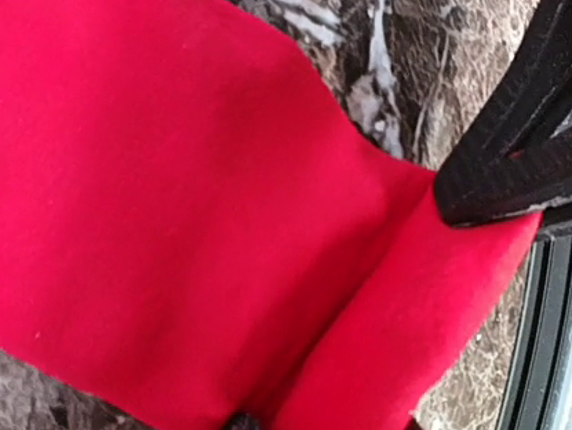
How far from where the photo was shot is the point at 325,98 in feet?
0.328

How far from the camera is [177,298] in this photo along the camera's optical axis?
0.276ft

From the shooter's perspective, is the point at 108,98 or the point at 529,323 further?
the point at 529,323

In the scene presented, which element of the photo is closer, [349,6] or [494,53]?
[349,6]

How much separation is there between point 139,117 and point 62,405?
0.056m

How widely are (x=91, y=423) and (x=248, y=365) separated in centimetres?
3.4

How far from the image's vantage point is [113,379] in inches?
3.11

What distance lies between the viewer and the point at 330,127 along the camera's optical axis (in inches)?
3.96

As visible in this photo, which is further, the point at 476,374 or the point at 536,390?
the point at 536,390

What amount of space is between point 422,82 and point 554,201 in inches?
2.43

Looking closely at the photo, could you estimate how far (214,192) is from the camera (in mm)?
88

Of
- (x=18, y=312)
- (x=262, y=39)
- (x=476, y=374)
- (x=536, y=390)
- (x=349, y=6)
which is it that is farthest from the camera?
(x=536, y=390)

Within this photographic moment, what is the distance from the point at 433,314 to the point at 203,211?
0.158ft

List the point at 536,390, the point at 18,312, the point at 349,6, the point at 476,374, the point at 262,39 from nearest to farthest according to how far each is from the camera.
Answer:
the point at 18,312 → the point at 262,39 → the point at 349,6 → the point at 476,374 → the point at 536,390

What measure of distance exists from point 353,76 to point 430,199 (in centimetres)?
3.7

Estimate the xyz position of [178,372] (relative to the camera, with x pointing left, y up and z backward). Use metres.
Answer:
(0.020, -0.030, -0.084)

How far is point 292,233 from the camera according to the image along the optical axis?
0.316 feet

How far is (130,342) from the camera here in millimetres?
80

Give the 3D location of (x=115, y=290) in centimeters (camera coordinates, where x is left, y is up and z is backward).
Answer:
(3.0, -1.3, -7.8)

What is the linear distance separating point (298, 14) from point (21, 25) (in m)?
0.063

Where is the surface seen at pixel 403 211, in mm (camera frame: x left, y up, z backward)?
(-27, 1, -108)

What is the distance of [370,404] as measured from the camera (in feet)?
0.266

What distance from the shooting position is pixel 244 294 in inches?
3.58
